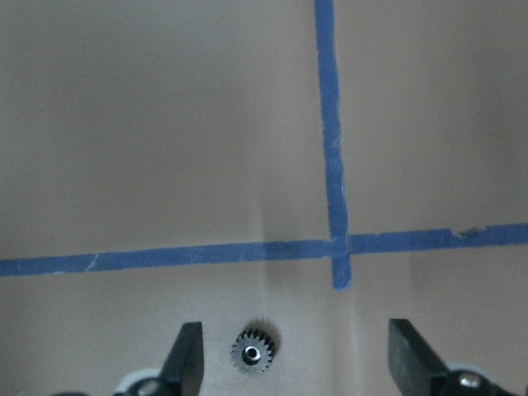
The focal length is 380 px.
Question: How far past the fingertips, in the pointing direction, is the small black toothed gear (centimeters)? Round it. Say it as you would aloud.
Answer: Four centimetres

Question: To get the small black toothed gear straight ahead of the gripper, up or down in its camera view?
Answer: Down

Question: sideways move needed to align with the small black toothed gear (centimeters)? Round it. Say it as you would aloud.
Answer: Left two centimetres

